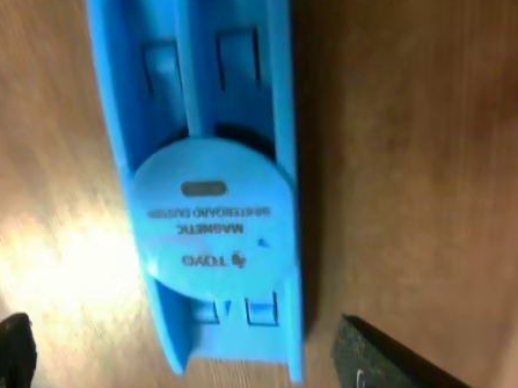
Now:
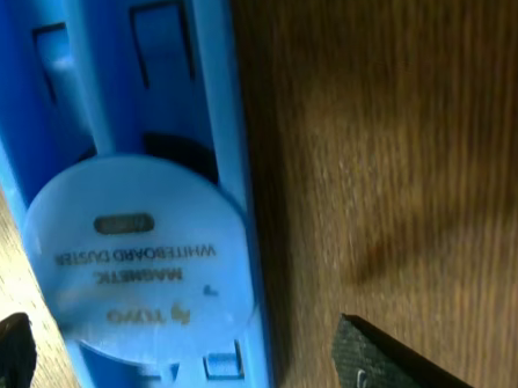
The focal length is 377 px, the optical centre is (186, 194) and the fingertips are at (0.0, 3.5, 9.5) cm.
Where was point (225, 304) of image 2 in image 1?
[273, 254]
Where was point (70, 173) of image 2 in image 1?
[167, 149]
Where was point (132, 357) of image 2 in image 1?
[197, 293]
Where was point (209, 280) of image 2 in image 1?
[263, 235]
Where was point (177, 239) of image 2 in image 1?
[242, 202]
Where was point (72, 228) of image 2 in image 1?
[164, 190]
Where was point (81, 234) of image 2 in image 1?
[171, 195]
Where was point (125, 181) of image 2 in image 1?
[207, 158]
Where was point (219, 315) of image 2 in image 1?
[268, 263]
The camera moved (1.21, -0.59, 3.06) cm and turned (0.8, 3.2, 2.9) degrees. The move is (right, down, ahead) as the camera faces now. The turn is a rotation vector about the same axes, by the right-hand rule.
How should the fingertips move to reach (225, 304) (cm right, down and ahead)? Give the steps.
Match in image 1: (273, 254)
Lens distortion: small
Without the rotation = (273, 254) rotated by (-0.8, -3.2, -2.9) degrees = (254, 255)
Disparity in y = 255 - 304 = -49 px
Pixels from centre = 255 - 194 = 61 px
Depth = (focal length * move down - pixels from centre * move ahead) / disparity = (377 * (-0.59) - 61 * 3.06) / (-49) = (-222.43 - 186.66) / (-49) = -409.09 / (-49) = 8.3 cm
Right of the camera = (x - centre x) * depth / focal length = (225 - 186) * 8.3 / 377 = 0.9 cm
Down from the camera = (y - centre y) * depth / focal length = (304 - 194) * 8.3 / 377 = 2.4 cm
Offset = (right, down, depth) - fingertips = (0.9, 2.4, 8.3) - (0.0, 3.5, 9.5) = (0.9, -1.1, -1.2) cm
Would the fingertips close on that exact spot? maybe
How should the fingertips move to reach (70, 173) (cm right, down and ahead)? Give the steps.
Match in image 1: (167, 149)
Lens distortion: small
Without the rotation = (167, 149) rotated by (-0.8, -3.2, -2.9) degrees = (144, 156)
Disparity in x = 144 - 70 = 74 px
Pixels from centre = 144 - 186 = -42 px
Depth = (focal length * move right - pixels from centre * move ahead) / disparity = (377 * 1.21 - (-42) * 3.06) / 74 = (456.17 - (-128.52)) / 74 = 584.69 / 74 = 7.9 cm
Right of the camera = (x - centre x) * depth / focal length = (70 - 186) * 7.9 / 377 = -2.4 cm
Down from the camera = (y - centre y) * depth / focal length = (173 - 194) * 7.9 / 377 = -0.4 cm
Offset = (right, down, depth) - fingertips = (-2.4, -0.4, 7.9) - (0.0, 3.5, 9.5) = (-2.4, -3.9, -1.6) cm
Would the fingertips close on that exact spot? no
